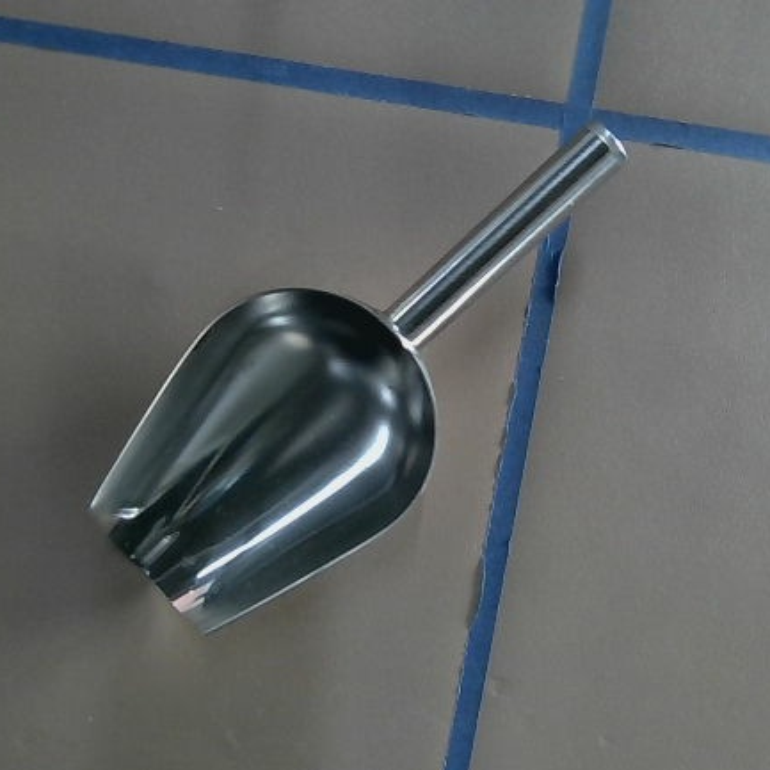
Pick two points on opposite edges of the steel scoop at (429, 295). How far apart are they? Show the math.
Actual size ≈ 23.5 cm
Edges: (150, 575), (599, 126)
Size in the image = √((599 - 150)² + (575 - 126)²) = 635 px
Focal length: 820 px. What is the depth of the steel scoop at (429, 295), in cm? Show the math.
Distance = focal length · actual size / size in the image = 820 · 23.5 / 635 = 30.3 cm
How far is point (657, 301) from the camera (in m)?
0.323
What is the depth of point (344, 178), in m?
0.326
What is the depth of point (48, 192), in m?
0.332
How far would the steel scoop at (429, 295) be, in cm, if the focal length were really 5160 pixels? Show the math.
Distance = focal length · actual size / size in the image = 5160 · 23.5 / 635 = 191.0 cm
